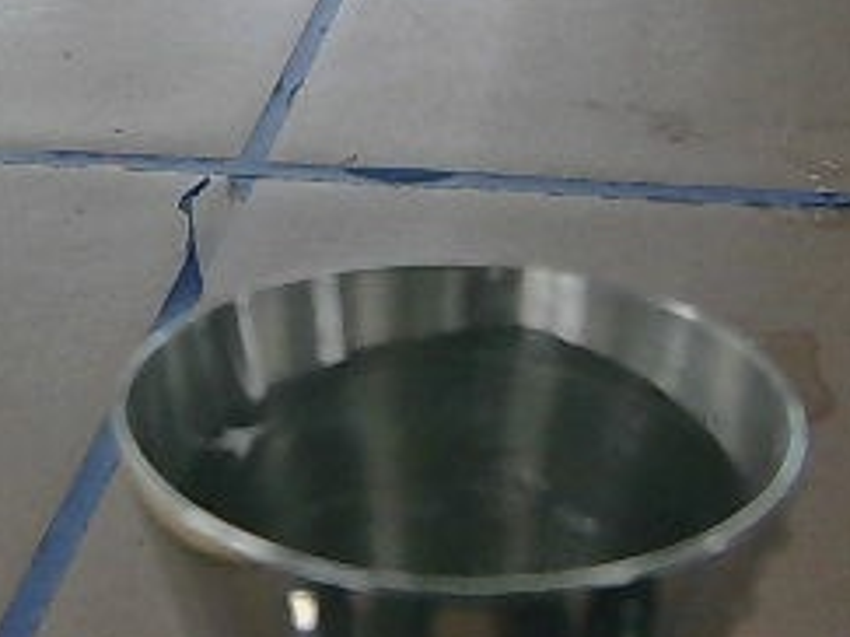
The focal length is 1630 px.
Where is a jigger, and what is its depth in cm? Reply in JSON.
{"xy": [463, 505], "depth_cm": 16.3}
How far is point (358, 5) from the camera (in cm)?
70.7
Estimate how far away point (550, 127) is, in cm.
60.1
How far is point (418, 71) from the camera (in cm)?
64.8
